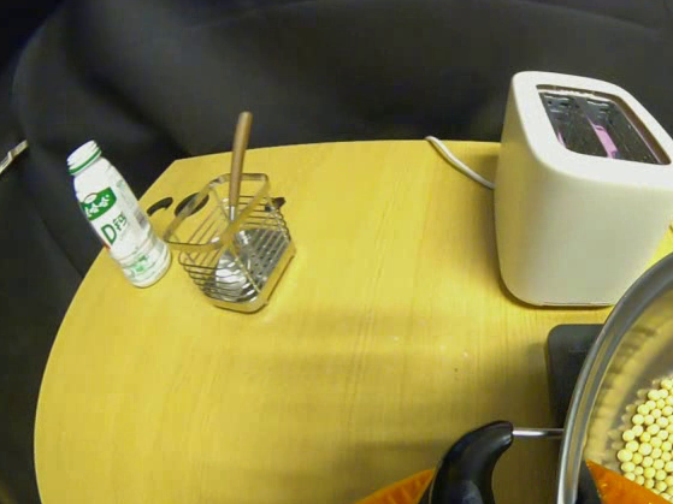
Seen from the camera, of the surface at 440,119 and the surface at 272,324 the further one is the surface at 440,119.
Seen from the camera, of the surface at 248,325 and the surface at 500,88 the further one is the surface at 500,88.
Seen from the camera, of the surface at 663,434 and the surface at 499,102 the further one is the surface at 499,102.
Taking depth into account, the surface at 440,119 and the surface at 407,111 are 58 mm apart.
